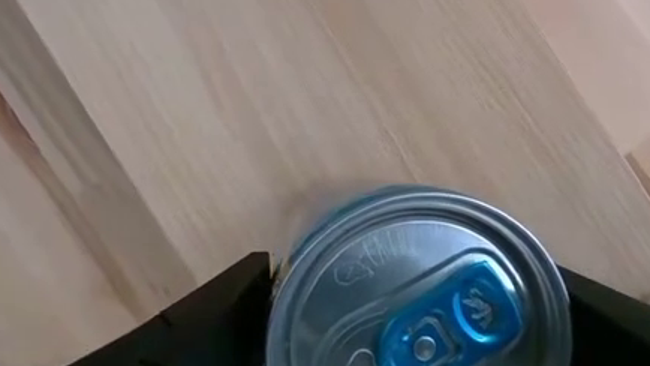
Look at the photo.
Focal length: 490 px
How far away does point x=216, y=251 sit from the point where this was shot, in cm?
23.2 cm
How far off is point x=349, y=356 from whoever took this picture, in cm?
8.4 cm
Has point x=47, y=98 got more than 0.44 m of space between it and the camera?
no
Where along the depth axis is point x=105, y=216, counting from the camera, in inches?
11.2 in
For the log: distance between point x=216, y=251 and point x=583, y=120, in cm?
18.0 cm
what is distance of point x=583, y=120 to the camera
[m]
0.212 m
